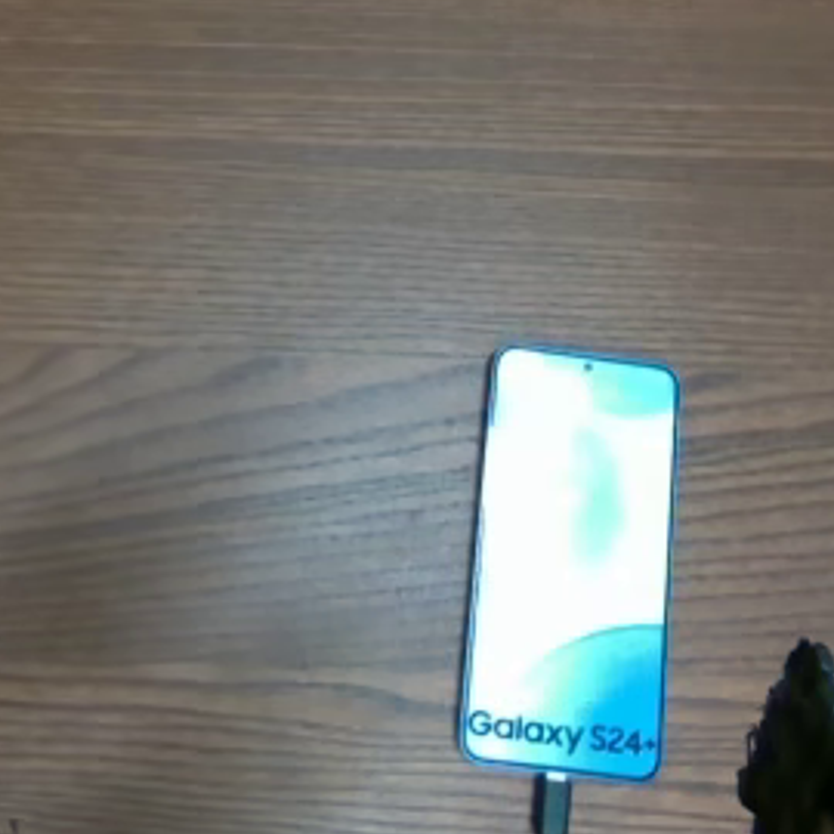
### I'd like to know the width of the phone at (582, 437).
2.9 inches

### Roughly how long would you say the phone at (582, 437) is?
6.2 inches

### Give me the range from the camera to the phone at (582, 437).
15.5 inches

